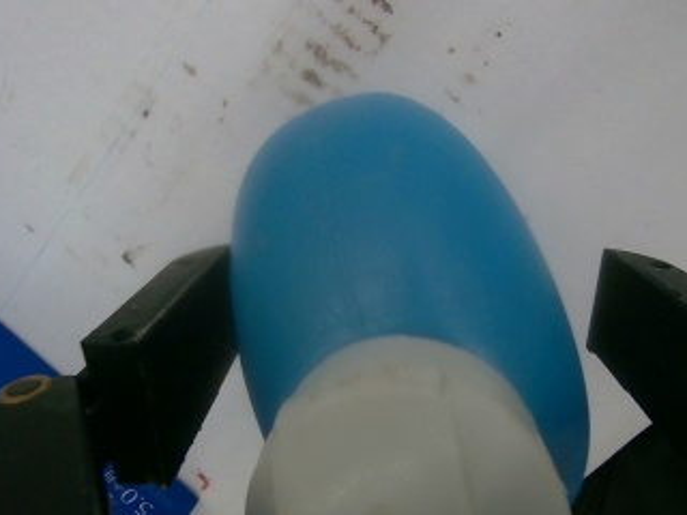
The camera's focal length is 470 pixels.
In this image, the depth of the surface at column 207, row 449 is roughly 0.270 m.
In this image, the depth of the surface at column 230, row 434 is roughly 0.266 m.
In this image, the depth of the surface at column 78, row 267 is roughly 0.260 m.
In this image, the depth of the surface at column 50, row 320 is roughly 0.270 m.
